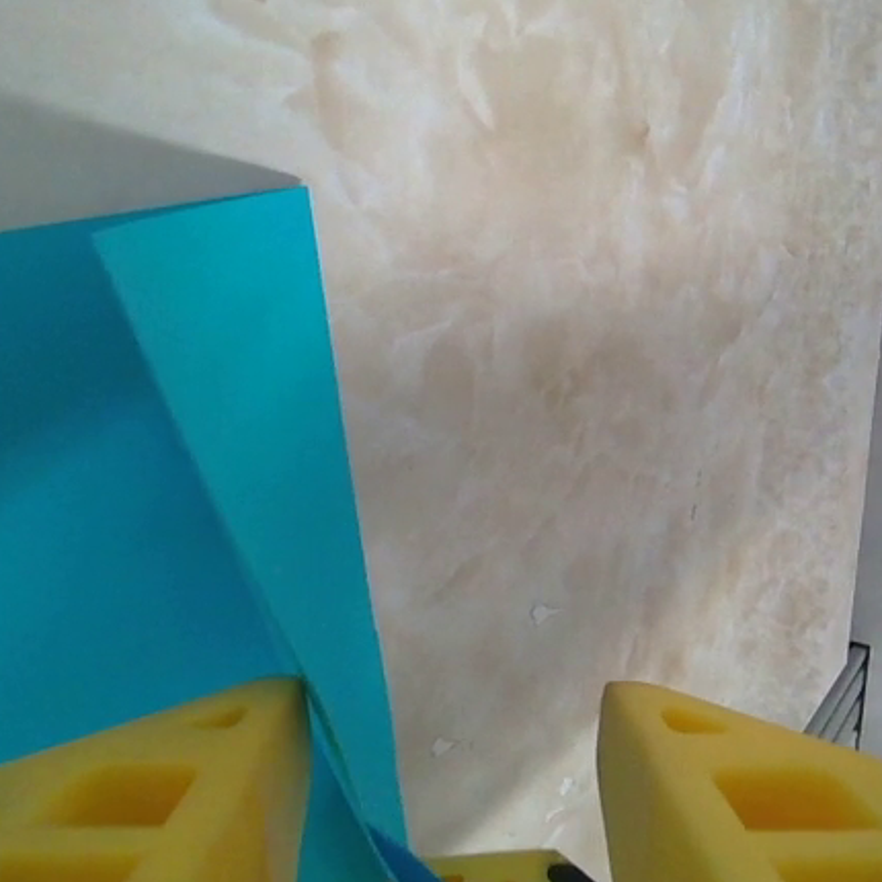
Ignoring left-right and up-down, how far ahead of the fingers along the tool axis is the paper plane at pixel (52, 542)?
[A] 4 centimetres
[B] 2 centimetres
[C] 1 centimetre
[A] 4 centimetres
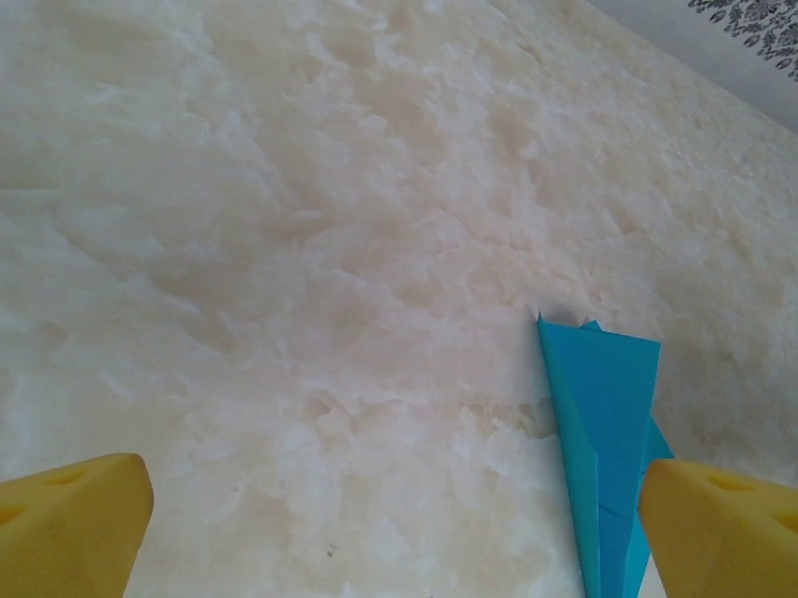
Ignoring left-right and up-down, how far ahead of the fingers along the tool axis is the plane at pixel (604, 410)?
[A] 16 centimetres
[B] 23 centimetres
[C] 33 centimetres
[A] 16 centimetres
